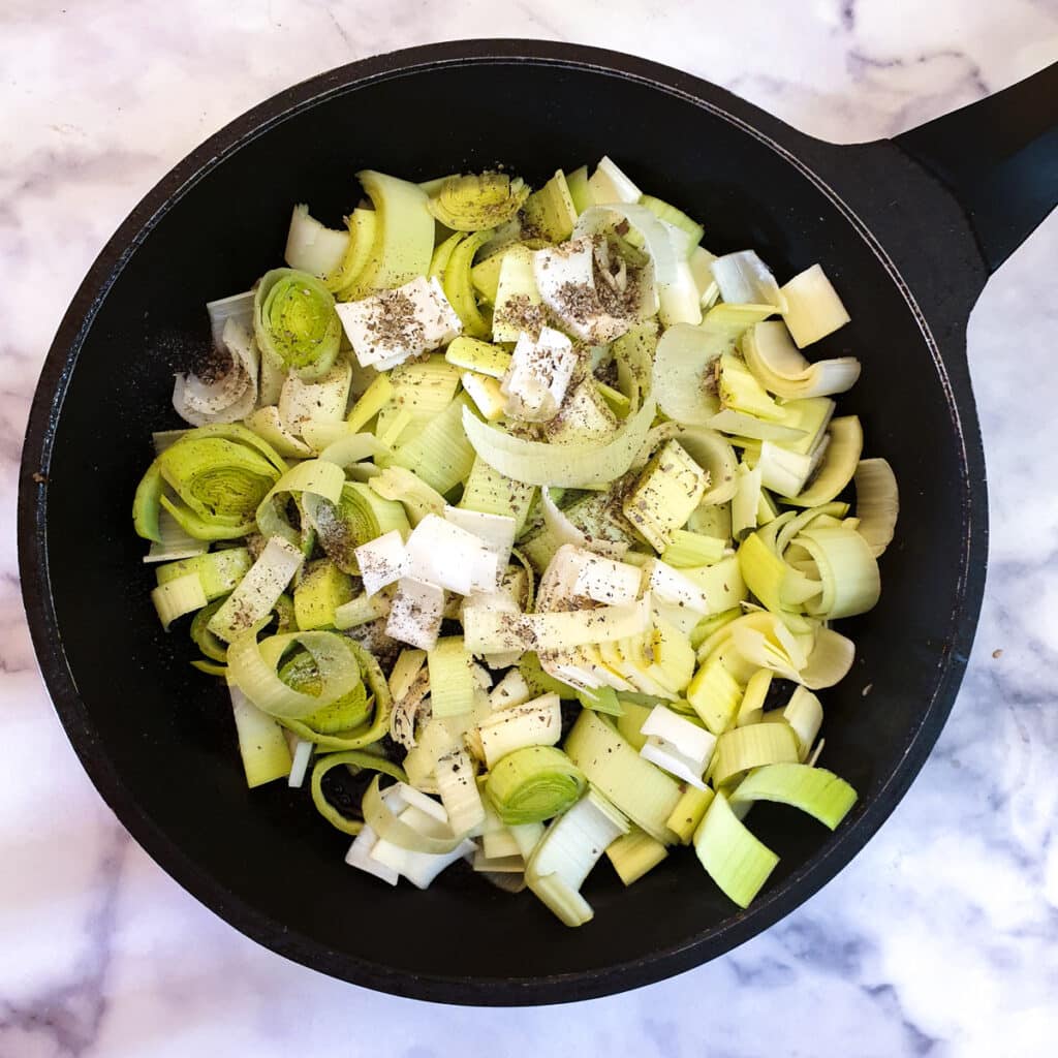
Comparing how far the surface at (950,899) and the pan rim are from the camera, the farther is the surface at (950,899).
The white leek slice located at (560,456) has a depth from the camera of 45 cm.
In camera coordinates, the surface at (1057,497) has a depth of 51 cm.
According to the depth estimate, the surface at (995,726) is 50 cm from the camera.
